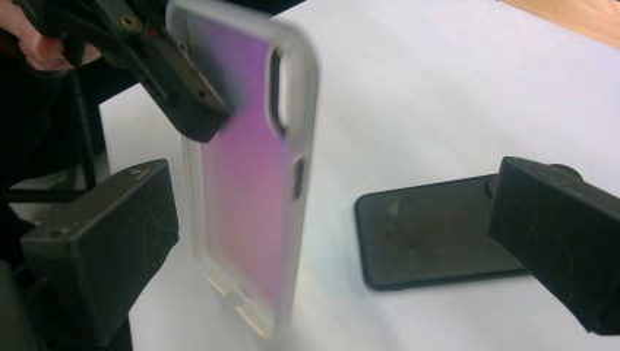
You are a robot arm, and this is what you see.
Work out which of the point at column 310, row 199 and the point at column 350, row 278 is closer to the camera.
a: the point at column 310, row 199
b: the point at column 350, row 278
b: the point at column 350, row 278

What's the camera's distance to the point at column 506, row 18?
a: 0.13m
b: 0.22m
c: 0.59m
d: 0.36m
d: 0.36m

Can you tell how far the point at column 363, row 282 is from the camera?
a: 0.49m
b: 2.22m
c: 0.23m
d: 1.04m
c: 0.23m

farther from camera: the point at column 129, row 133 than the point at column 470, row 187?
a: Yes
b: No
a: Yes

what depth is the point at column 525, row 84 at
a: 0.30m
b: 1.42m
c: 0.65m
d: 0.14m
a: 0.30m

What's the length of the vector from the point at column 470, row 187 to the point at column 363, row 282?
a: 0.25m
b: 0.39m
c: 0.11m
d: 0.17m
c: 0.11m

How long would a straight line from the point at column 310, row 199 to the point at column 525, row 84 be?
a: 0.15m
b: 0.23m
b: 0.23m

